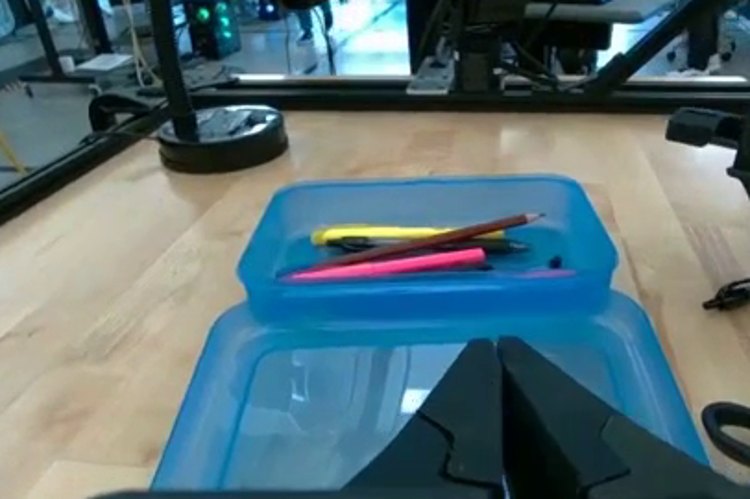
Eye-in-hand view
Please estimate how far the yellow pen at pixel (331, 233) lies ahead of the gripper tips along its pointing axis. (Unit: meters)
0.311
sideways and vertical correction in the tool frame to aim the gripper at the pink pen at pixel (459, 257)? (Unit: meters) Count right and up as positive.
0.005, -0.079
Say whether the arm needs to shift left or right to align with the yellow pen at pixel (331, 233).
left
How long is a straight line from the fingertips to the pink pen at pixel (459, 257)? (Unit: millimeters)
278
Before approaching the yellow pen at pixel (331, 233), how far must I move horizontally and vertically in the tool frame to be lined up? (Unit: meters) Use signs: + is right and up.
-0.084, -0.078
